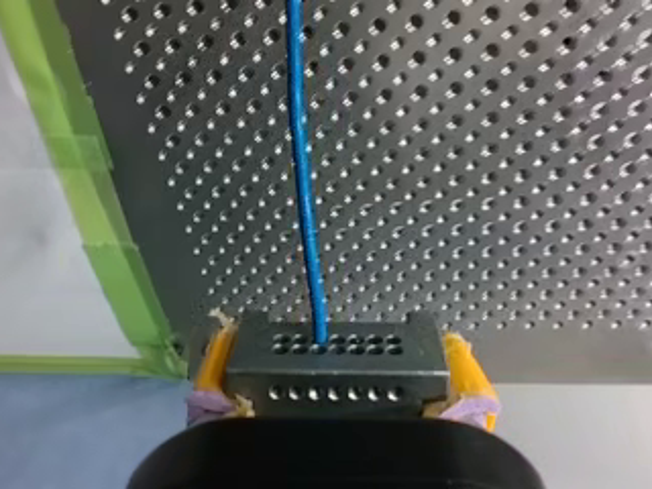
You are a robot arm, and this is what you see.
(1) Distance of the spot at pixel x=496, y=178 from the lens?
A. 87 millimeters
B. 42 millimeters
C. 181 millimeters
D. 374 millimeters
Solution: D.
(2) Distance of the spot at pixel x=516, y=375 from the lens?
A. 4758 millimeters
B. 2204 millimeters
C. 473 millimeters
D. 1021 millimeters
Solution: C.
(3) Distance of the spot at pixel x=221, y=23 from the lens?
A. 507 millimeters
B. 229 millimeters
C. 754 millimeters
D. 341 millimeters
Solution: D.
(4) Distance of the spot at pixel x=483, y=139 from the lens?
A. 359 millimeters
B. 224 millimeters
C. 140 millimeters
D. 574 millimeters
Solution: A.
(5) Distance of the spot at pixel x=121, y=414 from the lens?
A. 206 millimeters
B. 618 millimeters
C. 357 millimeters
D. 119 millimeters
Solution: B.
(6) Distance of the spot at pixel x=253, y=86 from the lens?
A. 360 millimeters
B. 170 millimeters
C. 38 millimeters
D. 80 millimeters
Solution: A.
